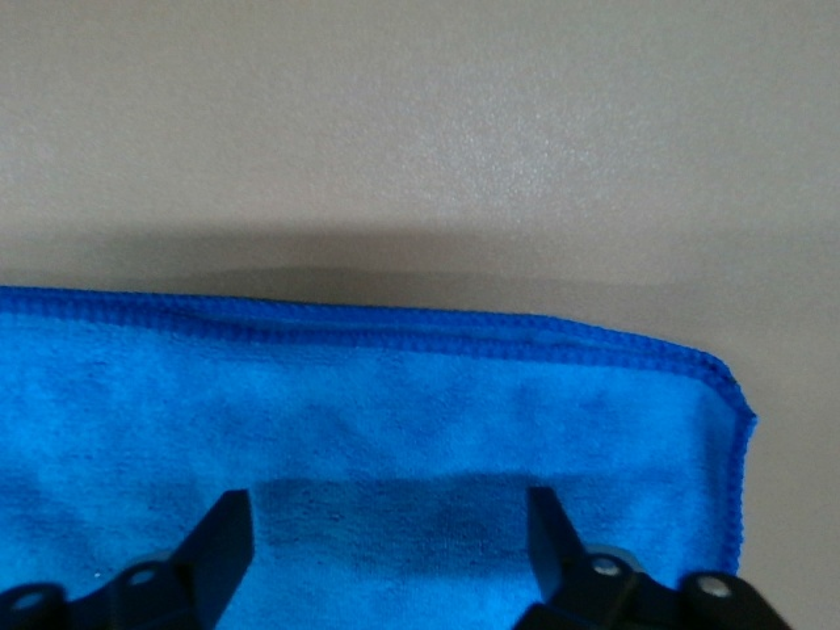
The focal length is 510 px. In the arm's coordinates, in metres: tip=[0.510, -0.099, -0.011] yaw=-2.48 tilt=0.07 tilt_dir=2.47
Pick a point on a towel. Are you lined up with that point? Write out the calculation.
Towel: pixel (369, 420)
Where the gripper would land: (389, 501)
Gap right in the picture: about -0.004 m
Gap up in the picture: about 0.032 m
Picture right, in the arm's axes = (cos(yaw), sin(yaw)) = (cos(-2.48), sin(-2.48)) = (-0.789, -0.614)
Picture up, in the arm's axes = (-sin(yaw), cos(yaw)) = (0.614, -0.789)
Move = gap right * picture right + gap up * picture up = -0.004 * (-0.789, -0.614) + 0.032 * (0.614, -0.789) = (0.023, -0.023) m
Goal = tip + move = (0.510, -0.099) + (0.023, -0.023) = (0.533, -0.122) m
Length of the move = sqrt(0.023^2 + (-0.023)^2) = 0.033 m
Lined up (within 0.02 m)? 0.033 >= 0.02, so no
